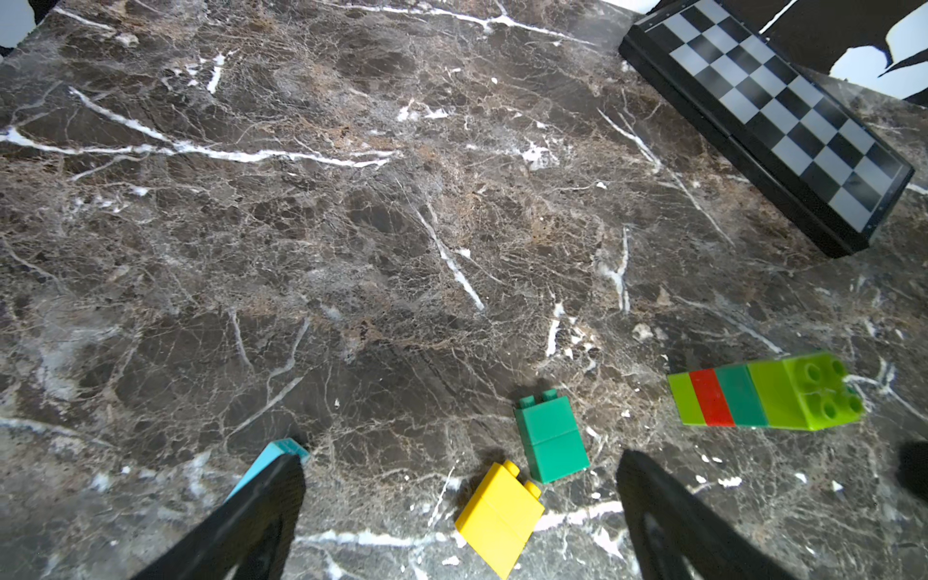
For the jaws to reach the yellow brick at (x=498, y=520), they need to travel 23 millimeters right, 97 millimeters down and 38 millimeters forward.
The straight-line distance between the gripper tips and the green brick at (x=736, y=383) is 187 millimeters.
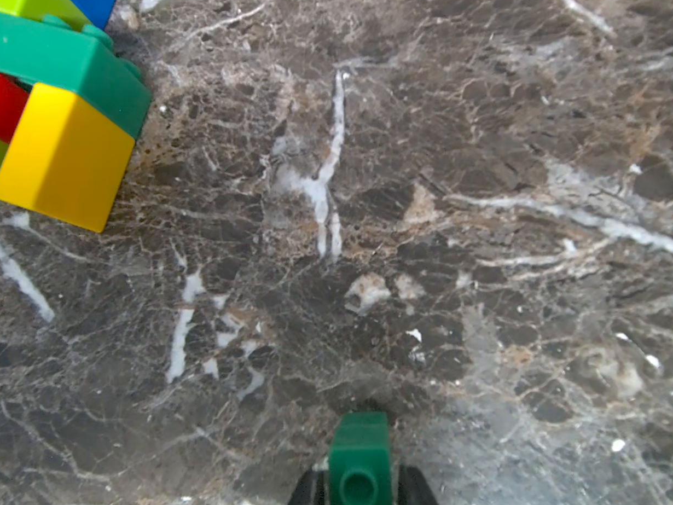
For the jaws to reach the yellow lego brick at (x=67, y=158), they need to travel 97 millimeters left, 65 millimeters up and 65 millimeters forward.
